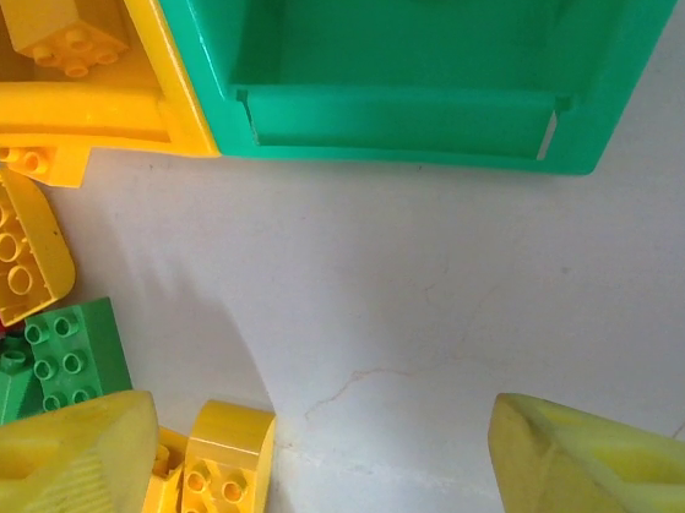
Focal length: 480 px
Operator: If the gripper slid straight sideways into the green lego near [76, 342], which side of the green lego near [76, 342], as the camera sees it, would take the hit, left or right?
Robot: right
Operator: A card covers exactly one half of the image, right or left. Which half must it be if the green lego near [76, 342] is hidden?
Robot: left
